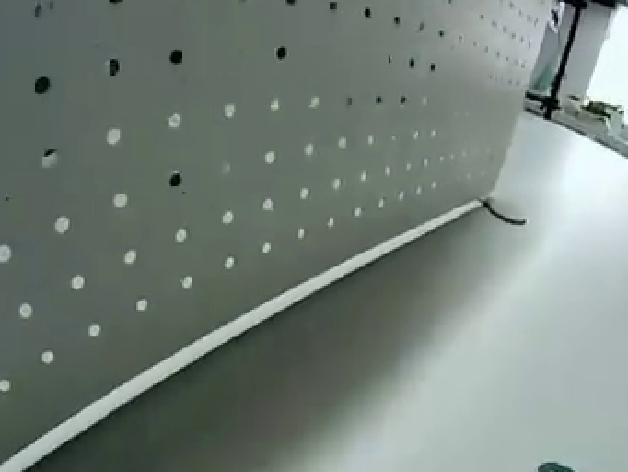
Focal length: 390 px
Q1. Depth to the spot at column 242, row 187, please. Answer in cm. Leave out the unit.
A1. 18.6

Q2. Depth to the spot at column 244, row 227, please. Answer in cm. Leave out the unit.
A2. 19.8

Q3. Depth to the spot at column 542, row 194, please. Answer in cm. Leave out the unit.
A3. 52.7

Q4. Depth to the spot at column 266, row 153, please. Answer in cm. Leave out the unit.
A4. 18.7

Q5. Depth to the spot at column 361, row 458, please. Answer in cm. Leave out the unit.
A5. 15.9

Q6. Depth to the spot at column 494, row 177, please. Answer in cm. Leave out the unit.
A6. 42.9

